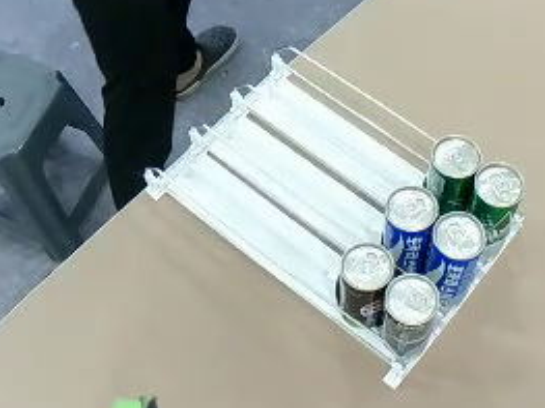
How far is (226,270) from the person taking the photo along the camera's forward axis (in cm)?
84.9

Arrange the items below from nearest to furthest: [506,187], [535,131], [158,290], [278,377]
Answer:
[506,187] → [278,377] → [158,290] → [535,131]

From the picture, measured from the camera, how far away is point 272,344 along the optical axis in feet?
2.640

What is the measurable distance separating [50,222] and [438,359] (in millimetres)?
1168

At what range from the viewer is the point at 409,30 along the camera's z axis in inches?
39.00

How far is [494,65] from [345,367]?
45.5 centimetres

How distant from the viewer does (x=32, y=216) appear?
1681 mm

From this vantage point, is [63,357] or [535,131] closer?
[63,357]

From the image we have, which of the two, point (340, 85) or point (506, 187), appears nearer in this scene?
point (506, 187)

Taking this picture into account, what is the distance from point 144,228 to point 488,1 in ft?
1.883

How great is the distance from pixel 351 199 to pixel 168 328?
25.9 centimetres

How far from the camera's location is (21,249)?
1.887 metres

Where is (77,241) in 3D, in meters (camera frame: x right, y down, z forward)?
(-0.486, 0.094, 1.814)

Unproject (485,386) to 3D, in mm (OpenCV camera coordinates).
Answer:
(226, 198, 762)

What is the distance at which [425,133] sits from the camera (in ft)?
2.988

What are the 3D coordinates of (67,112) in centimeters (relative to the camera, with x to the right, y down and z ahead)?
(-46.4, -20.0, 162.8)

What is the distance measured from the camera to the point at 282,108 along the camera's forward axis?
94.1 centimetres

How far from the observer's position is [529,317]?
31.22 inches

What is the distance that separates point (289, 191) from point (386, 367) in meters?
0.240

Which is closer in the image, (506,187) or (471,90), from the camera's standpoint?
(506,187)

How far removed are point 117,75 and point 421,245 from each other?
847 mm

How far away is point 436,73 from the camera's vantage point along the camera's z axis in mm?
953

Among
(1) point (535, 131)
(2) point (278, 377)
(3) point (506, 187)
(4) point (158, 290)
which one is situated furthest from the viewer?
(1) point (535, 131)
